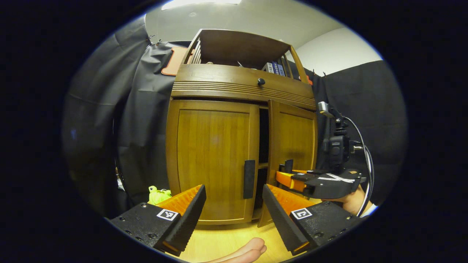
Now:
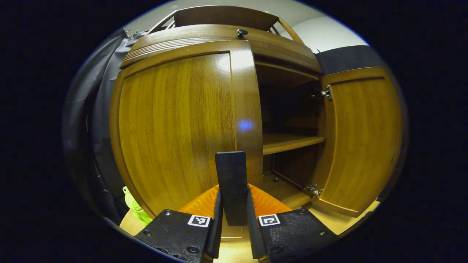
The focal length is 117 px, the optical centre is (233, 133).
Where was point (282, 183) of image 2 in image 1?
hidden
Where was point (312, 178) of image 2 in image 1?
hidden
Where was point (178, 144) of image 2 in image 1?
[219, 158]
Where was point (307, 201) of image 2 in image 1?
hidden
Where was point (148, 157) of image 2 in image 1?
[196, 165]
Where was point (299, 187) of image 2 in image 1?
hidden
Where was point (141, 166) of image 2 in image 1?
[188, 170]
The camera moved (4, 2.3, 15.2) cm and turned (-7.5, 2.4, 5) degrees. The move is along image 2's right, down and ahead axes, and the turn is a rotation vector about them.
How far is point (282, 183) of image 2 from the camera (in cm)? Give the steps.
Same point in image 1: hidden, so can't triangulate
Estimated depth ≈ 50.4 cm
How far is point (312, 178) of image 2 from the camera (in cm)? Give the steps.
Same point in image 1: hidden, so can't triangulate
Estimated depth ≈ 33.5 cm
